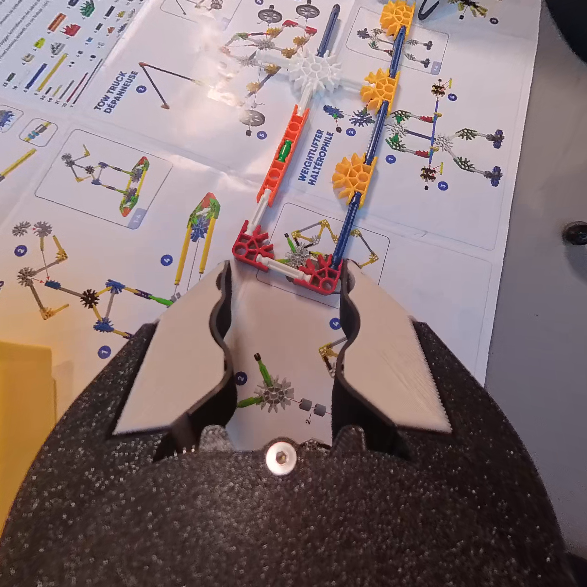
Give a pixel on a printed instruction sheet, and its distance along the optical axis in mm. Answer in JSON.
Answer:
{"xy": [145, 114], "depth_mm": 175}

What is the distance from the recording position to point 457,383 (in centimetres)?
7.3

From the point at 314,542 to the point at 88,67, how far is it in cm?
28.2

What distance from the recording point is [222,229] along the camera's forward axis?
160 millimetres

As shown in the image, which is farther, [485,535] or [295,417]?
[295,417]

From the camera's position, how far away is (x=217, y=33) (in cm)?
19.6

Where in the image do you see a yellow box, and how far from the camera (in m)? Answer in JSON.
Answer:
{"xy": [9, 402], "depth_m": 0.093}

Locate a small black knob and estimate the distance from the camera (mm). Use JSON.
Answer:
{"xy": [578, 233], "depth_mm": 165}

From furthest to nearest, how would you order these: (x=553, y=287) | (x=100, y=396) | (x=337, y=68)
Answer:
(x=337, y=68) → (x=553, y=287) → (x=100, y=396)

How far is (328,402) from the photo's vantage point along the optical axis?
140mm

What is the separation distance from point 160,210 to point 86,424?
132mm

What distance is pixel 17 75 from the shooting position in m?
0.17

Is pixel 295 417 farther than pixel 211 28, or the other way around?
pixel 211 28

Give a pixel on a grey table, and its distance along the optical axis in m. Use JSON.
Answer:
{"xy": [553, 284], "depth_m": 0.164}

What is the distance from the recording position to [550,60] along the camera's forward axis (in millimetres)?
208

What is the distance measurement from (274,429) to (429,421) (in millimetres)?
92

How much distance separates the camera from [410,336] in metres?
0.09

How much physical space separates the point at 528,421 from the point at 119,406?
19.2 centimetres

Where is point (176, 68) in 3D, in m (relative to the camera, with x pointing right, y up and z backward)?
(-0.084, 0.161, -0.186)

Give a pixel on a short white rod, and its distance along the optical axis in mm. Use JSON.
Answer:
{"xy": [281, 265], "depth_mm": 150}

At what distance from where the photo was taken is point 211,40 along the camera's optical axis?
19.4cm

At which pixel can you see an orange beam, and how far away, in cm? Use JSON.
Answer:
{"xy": [284, 155], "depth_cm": 16.8}

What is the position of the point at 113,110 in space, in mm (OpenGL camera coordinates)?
(-121, 123, -174)
